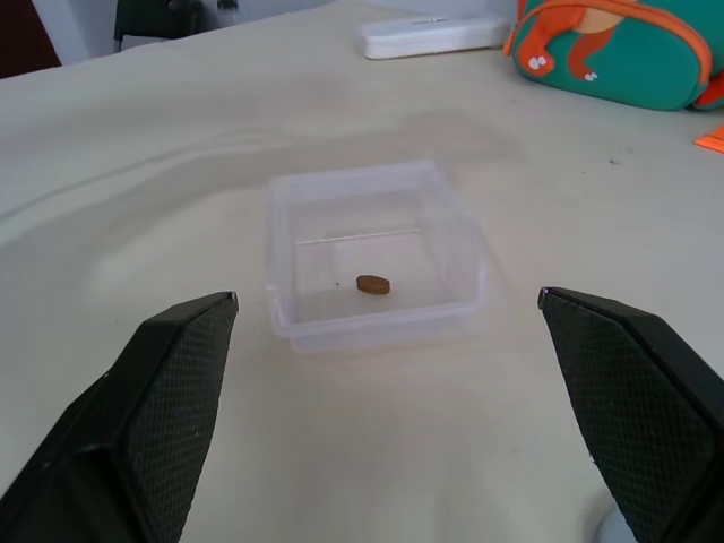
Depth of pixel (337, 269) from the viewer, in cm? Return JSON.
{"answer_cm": 27.2}
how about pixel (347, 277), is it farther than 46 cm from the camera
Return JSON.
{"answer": false}
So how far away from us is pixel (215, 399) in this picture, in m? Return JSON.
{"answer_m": 0.088}
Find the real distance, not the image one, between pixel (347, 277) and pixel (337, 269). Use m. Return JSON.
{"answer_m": 0.010}
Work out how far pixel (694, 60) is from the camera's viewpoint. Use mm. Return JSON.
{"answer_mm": 404}
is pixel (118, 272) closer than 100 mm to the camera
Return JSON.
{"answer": false}
